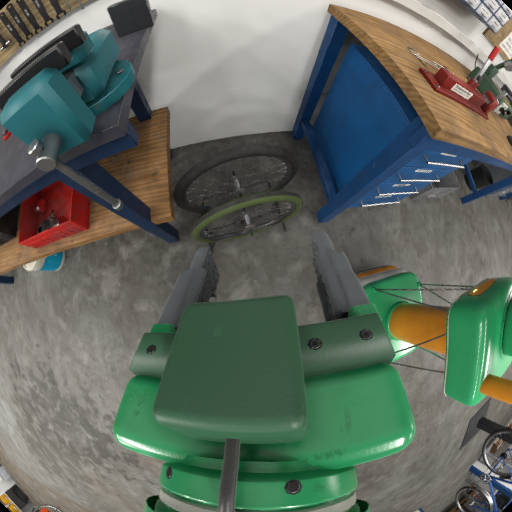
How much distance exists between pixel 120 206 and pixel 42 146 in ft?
0.67

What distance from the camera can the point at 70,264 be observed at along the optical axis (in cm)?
102.5

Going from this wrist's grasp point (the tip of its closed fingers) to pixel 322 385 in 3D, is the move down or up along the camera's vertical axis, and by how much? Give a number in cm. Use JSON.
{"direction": "down", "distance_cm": 3.7}

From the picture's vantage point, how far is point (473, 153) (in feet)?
1.21

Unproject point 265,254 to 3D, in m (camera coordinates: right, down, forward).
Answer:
(0.049, -0.008, 1.108)

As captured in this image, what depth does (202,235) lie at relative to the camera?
0.85m

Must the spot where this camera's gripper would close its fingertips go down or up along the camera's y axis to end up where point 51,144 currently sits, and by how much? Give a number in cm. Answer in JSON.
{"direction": "up", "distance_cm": 12.5}

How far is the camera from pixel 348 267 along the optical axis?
0.349ft

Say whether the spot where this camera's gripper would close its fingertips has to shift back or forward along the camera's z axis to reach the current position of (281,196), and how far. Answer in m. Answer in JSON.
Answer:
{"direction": "forward", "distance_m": 0.526}

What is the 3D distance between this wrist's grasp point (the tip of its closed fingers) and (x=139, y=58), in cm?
50.6

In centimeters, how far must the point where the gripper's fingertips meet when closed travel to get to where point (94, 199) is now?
51.9

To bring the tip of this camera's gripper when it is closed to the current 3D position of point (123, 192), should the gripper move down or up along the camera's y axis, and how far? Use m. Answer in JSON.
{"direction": "up", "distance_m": 0.180}

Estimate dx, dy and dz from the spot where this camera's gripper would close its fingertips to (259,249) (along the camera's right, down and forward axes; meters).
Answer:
(0.013, -0.033, 0.951)

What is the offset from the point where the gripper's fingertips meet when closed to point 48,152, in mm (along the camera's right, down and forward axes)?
(-235, -114, -22)

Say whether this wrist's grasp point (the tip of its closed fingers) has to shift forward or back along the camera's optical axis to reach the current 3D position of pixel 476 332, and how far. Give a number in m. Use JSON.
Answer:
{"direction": "forward", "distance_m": 0.108}

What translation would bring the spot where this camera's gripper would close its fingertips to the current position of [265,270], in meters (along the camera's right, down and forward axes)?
(0.044, 0.075, 0.940)

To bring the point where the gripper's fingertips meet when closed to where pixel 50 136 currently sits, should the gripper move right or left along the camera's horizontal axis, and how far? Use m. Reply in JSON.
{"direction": "left", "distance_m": 0.242}

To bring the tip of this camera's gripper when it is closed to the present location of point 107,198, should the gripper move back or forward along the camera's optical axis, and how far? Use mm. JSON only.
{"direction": "forward", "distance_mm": 129}
